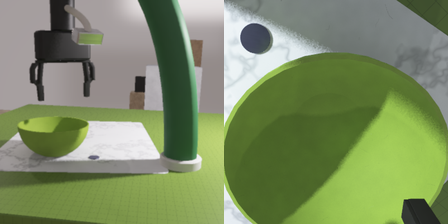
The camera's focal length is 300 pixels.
Operator: How far does the point at column 281, row 182 lie from the point of view of this shot? [cm] Answer in a sentence.
Robot: The range from the camera to the point at column 281, row 182 is 27.4 centimeters.
Operator: How do the bowl @ column 333, row 151 and the coin @ column 254, row 38 compare, which is closer to the camera? Answer in a sentence.
Robot: Of the coin @ column 254, row 38 and the bowl @ column 333, row 151, the one nearer the lens is the coin.
Operator: The point at column 328, row 173 or the point at column 272, row 37, farther from camera? Answer in a sentence.
Robot: Out of the point at column 328, row 173 and the point at column 272, row 37, the one further from the camera is the point at column 328, row 173.
Operator: What's the distance to the point at column 272, row 143 from the camera position? [cm] Answer in a sentence.
Robot: The z-distance from the camera to the point at column 272, row 143 is 27.1 centimeters.
Operator: depth from camera for the point at column 316, row 50
[cm] Answer in a sentence.
Robot: From where the picture was taken, the point at column 316, row 50 is about 25.3 centimeters away.
Operator: Could you estimate how far the point at column 333, row 101 is from the camera? [cm] Answer in a sentence.
Robot: The camera sees the point at column 333, row 101 at a depth of 26.9 centimeters.
